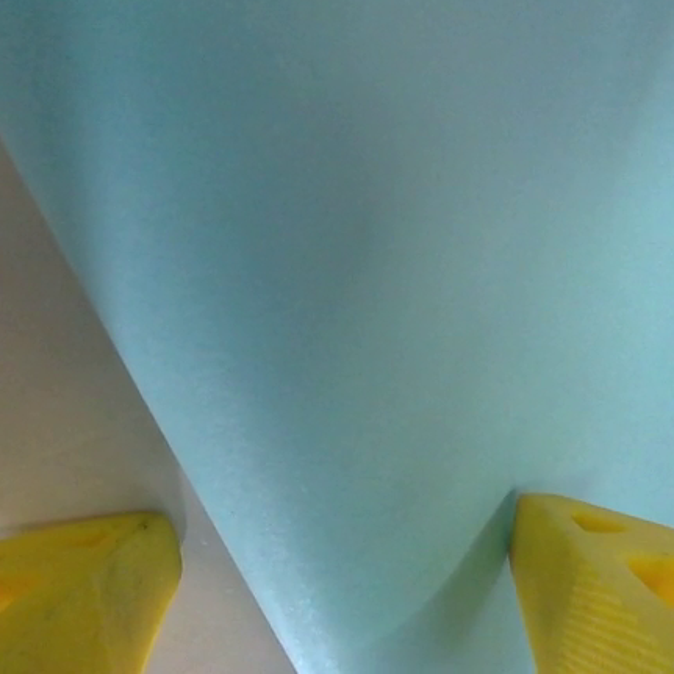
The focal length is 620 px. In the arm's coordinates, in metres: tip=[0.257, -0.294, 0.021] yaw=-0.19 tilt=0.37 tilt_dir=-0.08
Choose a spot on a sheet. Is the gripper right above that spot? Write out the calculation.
Sheet: at (410, 236)
Going straight down, the gripper lands at: (319, 511)
Error right in the picture ≈ 0.014 m
Error up in the picture ≈ 0.044 m
Picture right, in the arm's axes = (cos(yaw), sin(yaw)) = (cos(-0.19), sin(-0.19)) = (0.982, -0.189)
Picture up, in the arm's axes = (-sin(yaw), cos(yaw)) = (0.189, 0.982)
Move = error right × picture right + error up × picture up = 0.014 × (0.982, -0.189) + 0.044 × (0.189, 0.982) = (0.022, 0.041) m
Goal = tip + move = (0.257, -0.294) + (0.022, 0.041) = (0.279, -0.253) m
Length of the move = √(0.022² + 0.041²) = 0.047 m
Lined up (within 0.02 m)? 0.047 ≥ 0.02, so no
